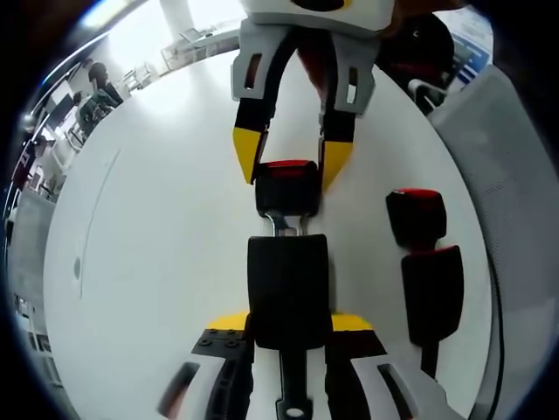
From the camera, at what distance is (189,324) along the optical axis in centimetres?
12.1

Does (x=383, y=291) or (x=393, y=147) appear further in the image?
(x=393, y=147)

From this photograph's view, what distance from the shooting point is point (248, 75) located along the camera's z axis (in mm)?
92

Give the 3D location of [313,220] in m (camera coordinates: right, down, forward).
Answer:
(0.021, -0.002, 0.147)

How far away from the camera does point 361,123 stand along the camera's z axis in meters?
0.19

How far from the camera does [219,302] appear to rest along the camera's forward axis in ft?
0.42

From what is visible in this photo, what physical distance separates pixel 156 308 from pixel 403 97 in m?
0.44

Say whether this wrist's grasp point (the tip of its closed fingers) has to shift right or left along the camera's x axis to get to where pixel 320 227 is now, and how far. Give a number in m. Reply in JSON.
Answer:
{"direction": "right", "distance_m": 0.023}

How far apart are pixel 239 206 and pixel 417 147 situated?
0.704 feet

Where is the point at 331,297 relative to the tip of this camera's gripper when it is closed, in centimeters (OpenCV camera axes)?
(2.9, -0.3, 0.9)

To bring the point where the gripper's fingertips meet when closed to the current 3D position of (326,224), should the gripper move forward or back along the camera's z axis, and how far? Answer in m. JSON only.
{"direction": "forward", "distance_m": 0.029}

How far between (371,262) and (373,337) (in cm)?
7.3

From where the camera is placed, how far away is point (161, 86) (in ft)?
1.03

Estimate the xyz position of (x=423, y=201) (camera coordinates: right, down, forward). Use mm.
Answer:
(107, -16, 116)

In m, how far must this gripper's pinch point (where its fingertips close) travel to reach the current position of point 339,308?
0.04

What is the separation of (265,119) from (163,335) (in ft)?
0.65

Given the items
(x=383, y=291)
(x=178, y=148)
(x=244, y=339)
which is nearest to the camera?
(x=244, y=339)

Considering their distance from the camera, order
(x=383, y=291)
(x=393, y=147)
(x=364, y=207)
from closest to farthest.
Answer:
(x=383, y=291), (x=364, y=207), (x=393, y=147)

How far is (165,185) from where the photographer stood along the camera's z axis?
0.17 meters

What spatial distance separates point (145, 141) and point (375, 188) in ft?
1.08

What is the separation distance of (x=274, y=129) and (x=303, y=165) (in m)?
0.08

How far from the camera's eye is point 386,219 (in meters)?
0.14

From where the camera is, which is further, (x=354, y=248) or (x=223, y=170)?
(x=223, y=170)

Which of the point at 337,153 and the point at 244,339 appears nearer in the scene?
the point at 244,339

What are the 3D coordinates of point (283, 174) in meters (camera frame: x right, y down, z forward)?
(-0.002, -0.036, 0.137)

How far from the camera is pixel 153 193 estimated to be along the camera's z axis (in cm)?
17.1

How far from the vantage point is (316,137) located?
0.18m
